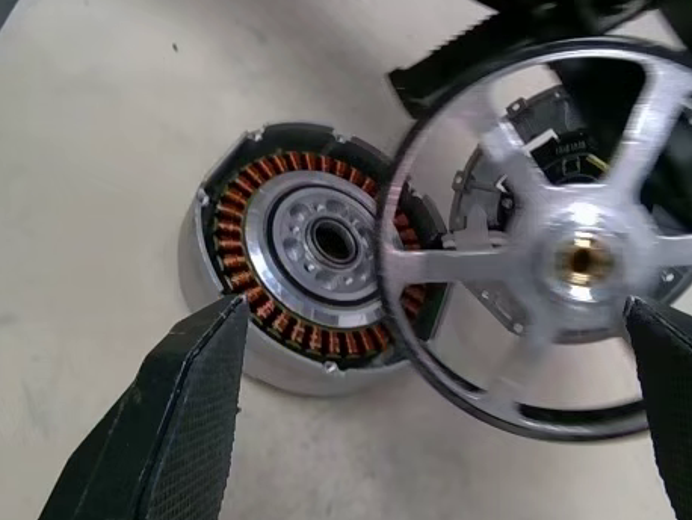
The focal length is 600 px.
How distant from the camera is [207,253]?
0.18 m

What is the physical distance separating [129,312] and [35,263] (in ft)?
0.09

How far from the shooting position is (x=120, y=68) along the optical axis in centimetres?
21.7

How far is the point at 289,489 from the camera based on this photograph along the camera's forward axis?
17.0 centimetres

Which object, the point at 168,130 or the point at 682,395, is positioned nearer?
the point at 682,395

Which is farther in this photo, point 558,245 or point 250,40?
point 250,40

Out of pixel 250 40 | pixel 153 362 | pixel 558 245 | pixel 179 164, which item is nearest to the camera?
pixel 153 362

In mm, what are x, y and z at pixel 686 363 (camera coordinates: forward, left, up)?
(82, -48, -14)

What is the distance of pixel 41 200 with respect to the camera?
0.18 m

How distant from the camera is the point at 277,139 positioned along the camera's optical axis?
21.0 cm

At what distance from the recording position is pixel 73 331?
0.16 metres

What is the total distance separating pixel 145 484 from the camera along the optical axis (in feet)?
0.22

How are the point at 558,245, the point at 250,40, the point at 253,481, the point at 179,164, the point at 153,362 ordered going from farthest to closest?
1. the point at 250,40
2. the point at 179,164
3. the point at 253,481
4. the point at 558,245
5. the point at 153,362

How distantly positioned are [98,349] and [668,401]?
13.7 centimetres

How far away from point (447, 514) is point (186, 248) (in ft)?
0.38

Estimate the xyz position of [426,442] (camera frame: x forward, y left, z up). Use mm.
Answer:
(197, -27, -59)

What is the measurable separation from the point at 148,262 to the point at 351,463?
86mm

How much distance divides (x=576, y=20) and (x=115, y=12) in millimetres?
179

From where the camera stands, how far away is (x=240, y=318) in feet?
0.33

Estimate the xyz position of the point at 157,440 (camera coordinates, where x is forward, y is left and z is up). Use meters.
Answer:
(0.069, 0.021, -0.020)

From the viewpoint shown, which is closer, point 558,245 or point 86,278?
point 558,245

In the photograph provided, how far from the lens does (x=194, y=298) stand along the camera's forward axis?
0.593 feet
